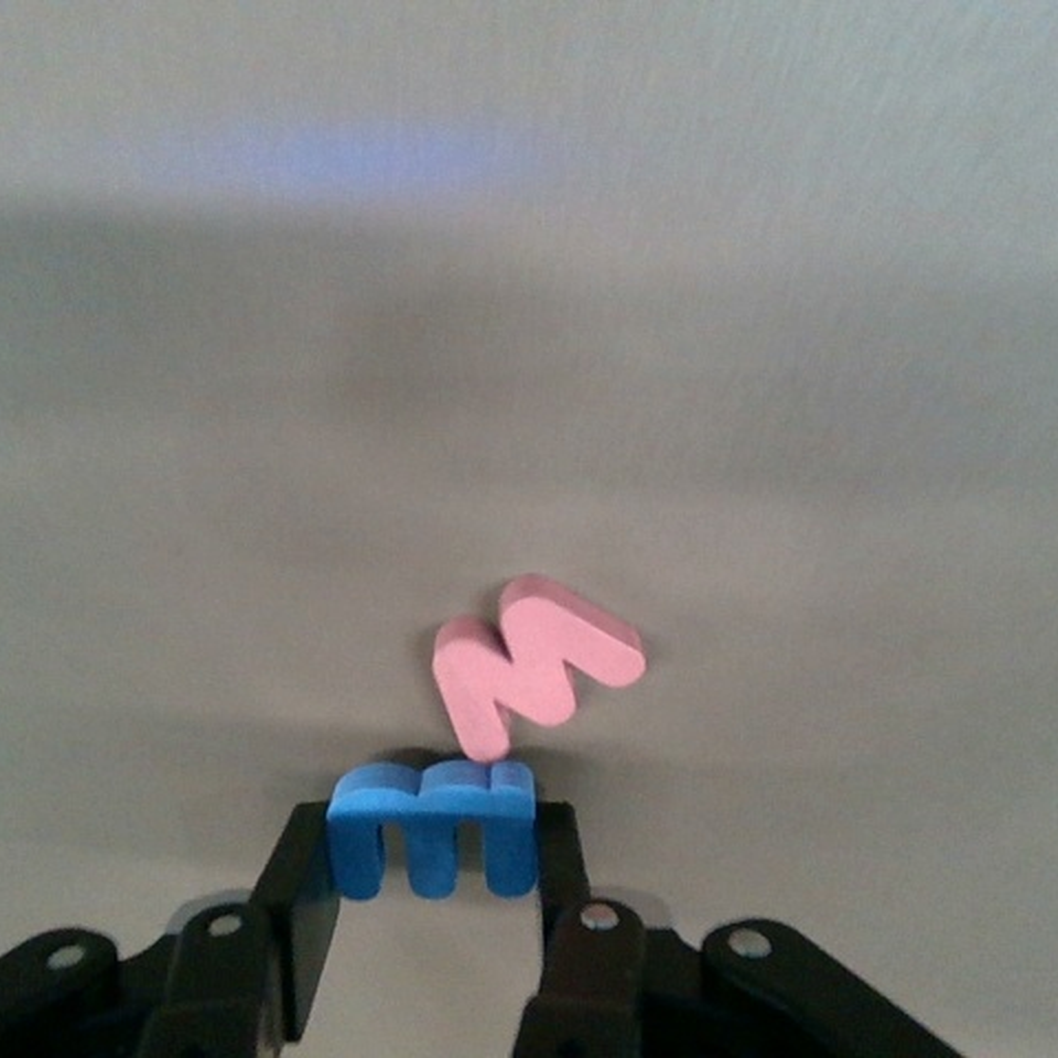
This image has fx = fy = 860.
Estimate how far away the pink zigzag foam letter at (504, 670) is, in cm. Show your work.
True size ~ 3.1 cm
Opposite edges: (447, 705), (604, 612)
Size in pixels = sqrt((604 - 447)**2 + (705 - 612)**2) = 182 px
Depth = focal length * true size / size in pixels = 860 * 3.1 / 182 = 14.6 cm
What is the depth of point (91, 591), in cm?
14.9
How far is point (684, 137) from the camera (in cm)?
11.5
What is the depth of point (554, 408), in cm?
13.1
